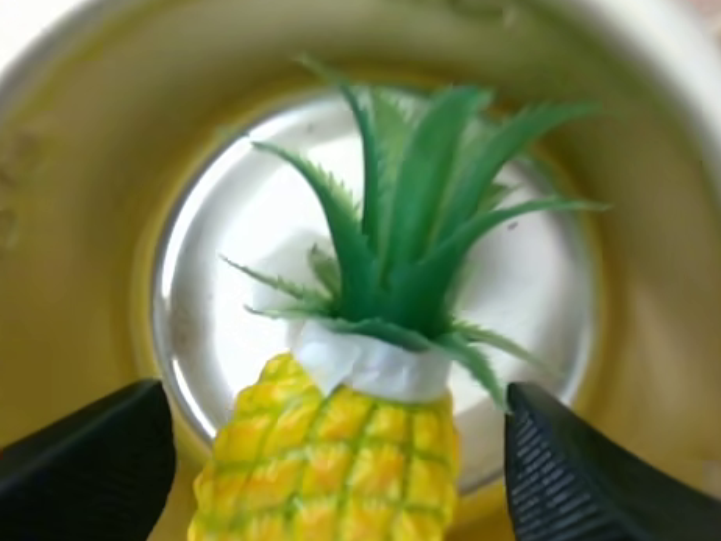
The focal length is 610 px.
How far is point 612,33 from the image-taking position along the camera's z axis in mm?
90

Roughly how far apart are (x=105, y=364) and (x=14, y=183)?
60mm

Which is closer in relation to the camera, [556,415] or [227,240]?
[556,415]

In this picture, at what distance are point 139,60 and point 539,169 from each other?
0.103 metres

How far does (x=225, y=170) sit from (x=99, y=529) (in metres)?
0.103

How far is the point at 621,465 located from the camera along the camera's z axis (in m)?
0.079

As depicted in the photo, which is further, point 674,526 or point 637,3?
point 637,3

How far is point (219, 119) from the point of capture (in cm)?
16.3

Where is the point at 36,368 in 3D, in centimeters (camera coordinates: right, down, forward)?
(-7.3, 2.2, 14.2)

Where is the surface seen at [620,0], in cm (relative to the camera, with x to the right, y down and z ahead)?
(4.0, -4.2, 8.8)

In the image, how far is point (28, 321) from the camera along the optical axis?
13.9 cm

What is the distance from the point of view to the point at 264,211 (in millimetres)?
175

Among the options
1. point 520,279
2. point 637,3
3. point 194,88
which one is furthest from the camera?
point 520,279

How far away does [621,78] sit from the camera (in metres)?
0.097

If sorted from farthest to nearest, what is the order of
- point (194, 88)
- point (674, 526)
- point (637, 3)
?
point (194, 88) → point (637, 3) → point (674, 526)

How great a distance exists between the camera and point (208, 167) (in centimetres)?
17.3

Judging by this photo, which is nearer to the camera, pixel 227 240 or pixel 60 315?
pixel 60 315

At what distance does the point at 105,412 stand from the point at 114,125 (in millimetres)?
68

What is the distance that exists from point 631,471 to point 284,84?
12.6 centimetres

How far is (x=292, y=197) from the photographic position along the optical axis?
174 millimetres

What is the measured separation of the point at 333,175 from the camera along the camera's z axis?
6.68 inches

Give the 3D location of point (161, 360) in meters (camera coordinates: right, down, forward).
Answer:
(-0.058, 0.026, 0.182)

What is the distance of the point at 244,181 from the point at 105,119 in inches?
1.88
